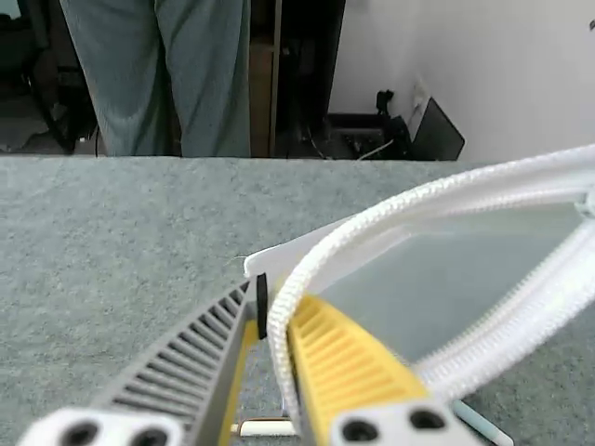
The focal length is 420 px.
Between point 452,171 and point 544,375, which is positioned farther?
point 452,171

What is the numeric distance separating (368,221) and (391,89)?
182.0 cm

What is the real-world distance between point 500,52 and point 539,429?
1.073m

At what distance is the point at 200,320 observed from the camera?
108 mm

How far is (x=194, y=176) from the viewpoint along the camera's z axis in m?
0.552

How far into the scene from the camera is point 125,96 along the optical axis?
0.963m

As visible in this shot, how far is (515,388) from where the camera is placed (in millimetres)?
383

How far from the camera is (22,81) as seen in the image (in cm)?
137.6

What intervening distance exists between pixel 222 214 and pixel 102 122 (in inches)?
26.16

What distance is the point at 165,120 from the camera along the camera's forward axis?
105.0 centimetres

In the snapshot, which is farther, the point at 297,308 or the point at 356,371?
the point at 297,308

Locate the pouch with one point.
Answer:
(446, 269)

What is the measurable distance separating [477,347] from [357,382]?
0.146ft

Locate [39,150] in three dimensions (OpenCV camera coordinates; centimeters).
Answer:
(-88.4, -24.2, 151.4)

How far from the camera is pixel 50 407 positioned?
34.2 centimetres

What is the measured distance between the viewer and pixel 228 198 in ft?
1.727

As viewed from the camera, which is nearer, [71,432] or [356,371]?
[71,432]

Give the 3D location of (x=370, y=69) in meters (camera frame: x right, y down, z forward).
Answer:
(0.338, -0.606, 1.727)
